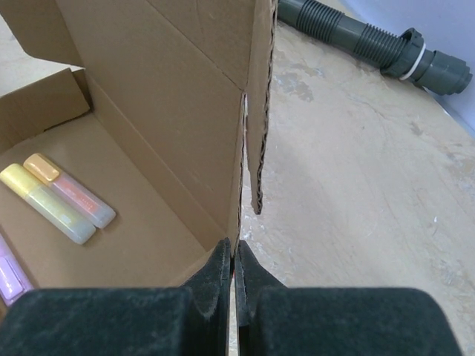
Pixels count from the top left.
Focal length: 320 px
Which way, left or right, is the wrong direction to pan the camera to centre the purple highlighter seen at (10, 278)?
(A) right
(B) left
(A) right
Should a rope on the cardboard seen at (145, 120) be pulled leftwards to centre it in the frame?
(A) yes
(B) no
(B) no
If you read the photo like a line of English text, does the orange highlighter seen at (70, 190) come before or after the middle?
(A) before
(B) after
(A) before
